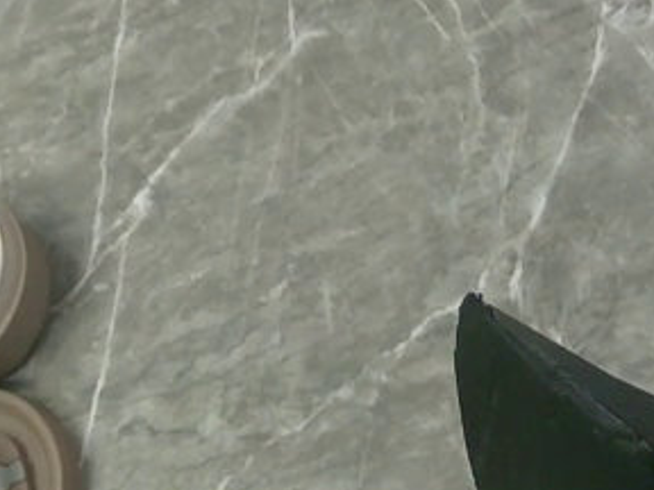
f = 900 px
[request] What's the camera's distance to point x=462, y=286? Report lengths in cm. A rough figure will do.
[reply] approximately 46 cm
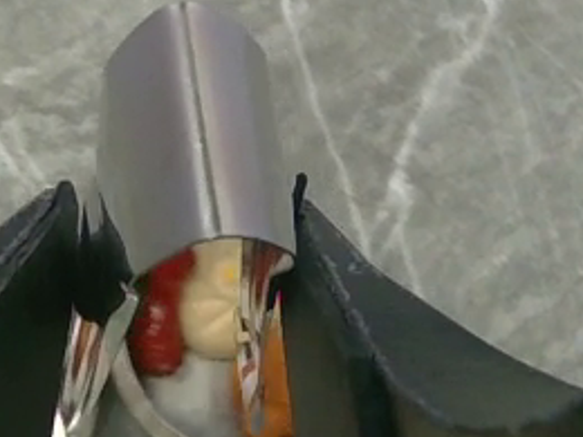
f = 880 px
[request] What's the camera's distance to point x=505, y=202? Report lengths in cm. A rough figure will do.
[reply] approximately 47 cm
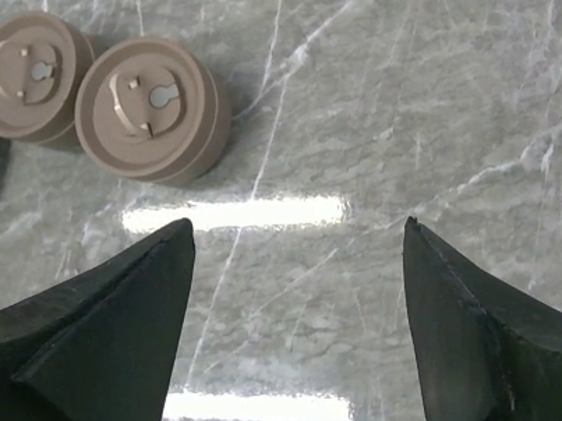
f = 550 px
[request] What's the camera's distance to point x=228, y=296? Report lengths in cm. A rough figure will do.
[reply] approximately 47 cm
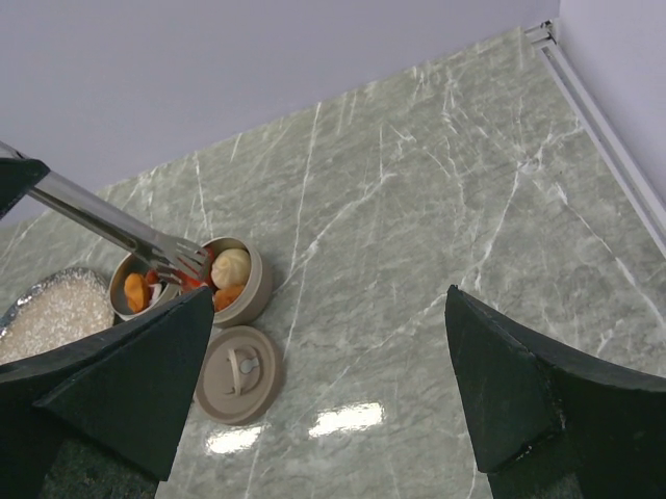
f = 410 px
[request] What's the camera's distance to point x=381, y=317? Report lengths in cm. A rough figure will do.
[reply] approximately 48 cm
